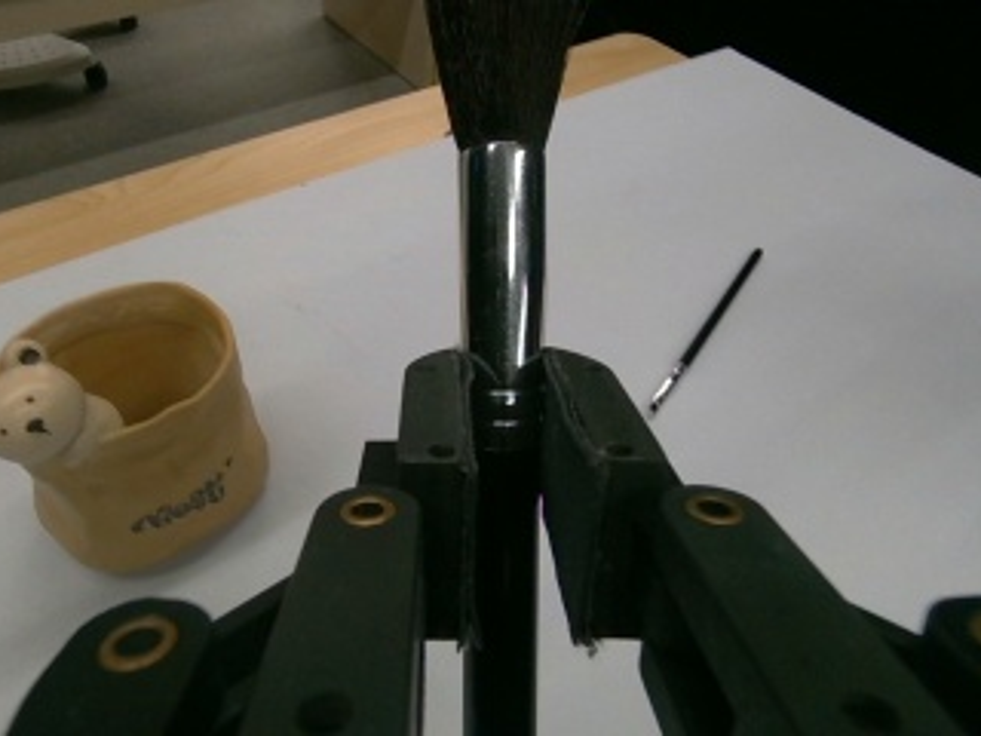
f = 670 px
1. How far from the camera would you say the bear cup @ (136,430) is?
Approximately 20 centimeters.
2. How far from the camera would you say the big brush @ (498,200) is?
Approximately 9 centimeters.
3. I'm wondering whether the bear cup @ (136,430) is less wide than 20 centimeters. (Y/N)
Y.
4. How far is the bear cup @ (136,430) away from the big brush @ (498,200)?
Approximately 16 centimeters.
